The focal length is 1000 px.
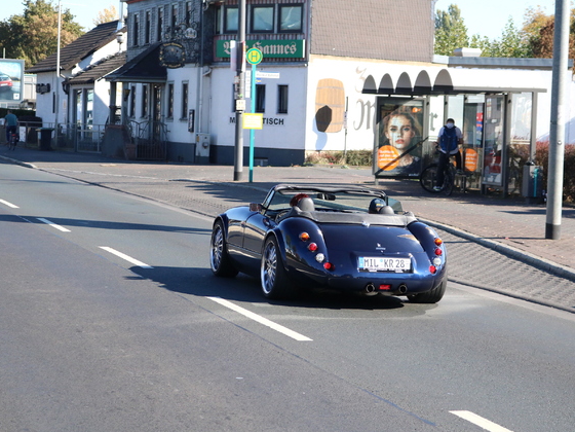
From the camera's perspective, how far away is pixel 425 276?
9.39m

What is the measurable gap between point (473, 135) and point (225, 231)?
13.3 m

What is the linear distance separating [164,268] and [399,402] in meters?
6.21

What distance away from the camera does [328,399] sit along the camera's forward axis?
19.9 ft

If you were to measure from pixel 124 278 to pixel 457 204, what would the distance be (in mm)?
11205

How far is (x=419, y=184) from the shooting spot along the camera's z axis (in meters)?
26.6

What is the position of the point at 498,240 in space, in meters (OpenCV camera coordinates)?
(3.17, 0.36, 14.95)

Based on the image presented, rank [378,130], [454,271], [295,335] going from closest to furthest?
[295,335] < [454,271] < [378,130]

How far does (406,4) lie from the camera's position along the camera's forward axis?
41.1m

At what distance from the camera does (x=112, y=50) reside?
58.6 meters

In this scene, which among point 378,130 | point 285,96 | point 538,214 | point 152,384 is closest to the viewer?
point 152,384

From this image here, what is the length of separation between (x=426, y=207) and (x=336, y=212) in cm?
1028

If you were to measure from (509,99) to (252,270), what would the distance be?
12464 mm

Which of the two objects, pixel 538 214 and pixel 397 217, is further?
pixel 538 214

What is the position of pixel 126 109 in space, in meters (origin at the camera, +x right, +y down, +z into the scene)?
(-8.14, -5.38, 50.66)

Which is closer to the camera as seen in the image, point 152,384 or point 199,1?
point 152,384

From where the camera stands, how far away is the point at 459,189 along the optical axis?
23888 mm

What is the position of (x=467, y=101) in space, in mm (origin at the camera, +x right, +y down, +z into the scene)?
(4487, -2851, 24803)

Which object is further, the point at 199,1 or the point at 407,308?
the point at 199,1

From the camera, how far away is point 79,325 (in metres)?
8.24

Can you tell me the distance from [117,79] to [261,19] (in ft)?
27.6

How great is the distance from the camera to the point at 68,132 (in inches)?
2249

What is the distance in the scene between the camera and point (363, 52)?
3952cm
